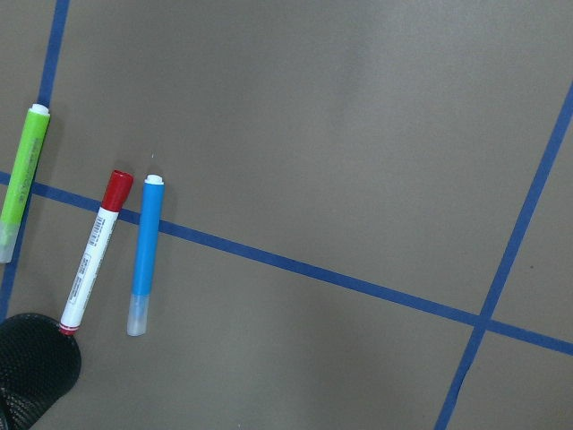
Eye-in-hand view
[INFO] range to the point at (556, 327) (mm): 343
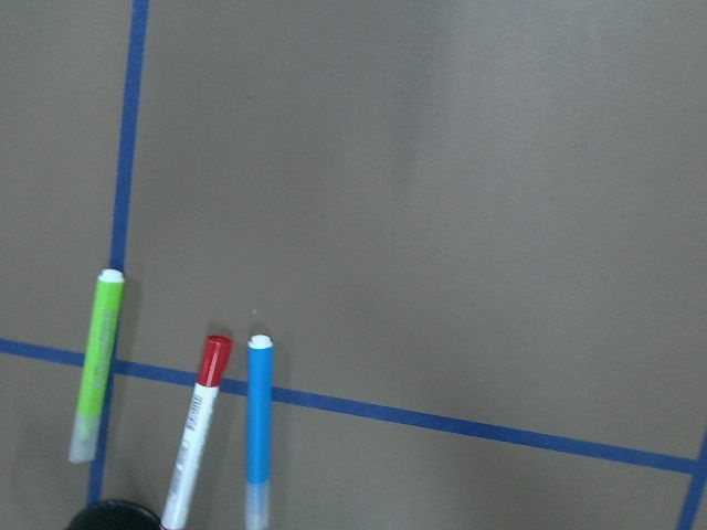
[INFO] range to the point at (647, 511) (mm): 328
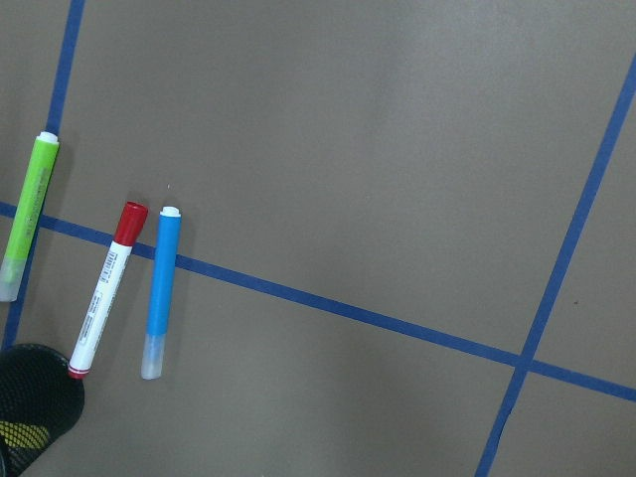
[INFO] range to the point at (69, 40) (mm): 335
